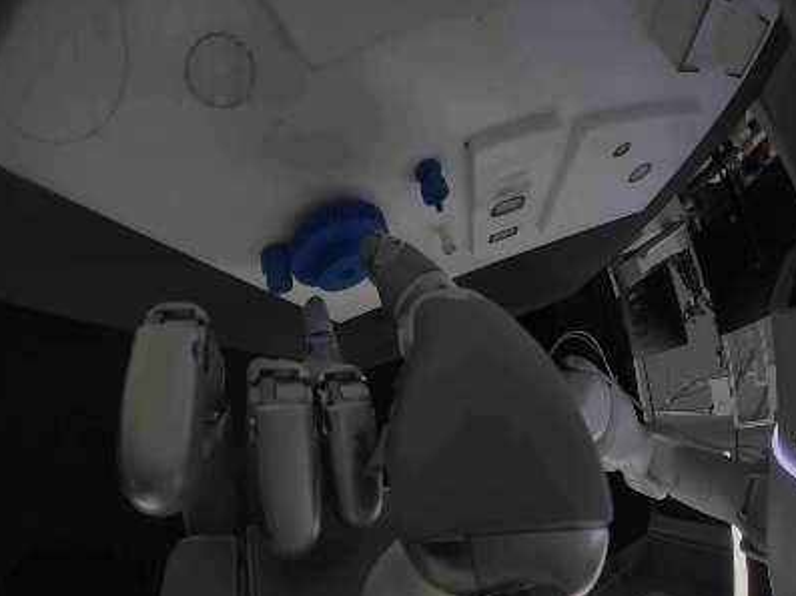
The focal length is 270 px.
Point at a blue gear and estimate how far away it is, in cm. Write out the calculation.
Pixel: (325, 245)
Endpoints: (313, 285), (356, 201)
Size in the image = √((356 − 313)² + (285 − 201)²) = 94 px
Actual size ≈ 5.0 cm
Distance from the camera = focal length × actual size ÷ size in the image = 270 × 5.0 ÷ 94 = 14.4 cm
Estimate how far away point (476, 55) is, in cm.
7.7
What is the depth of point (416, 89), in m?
0.088
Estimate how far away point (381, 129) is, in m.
0.103
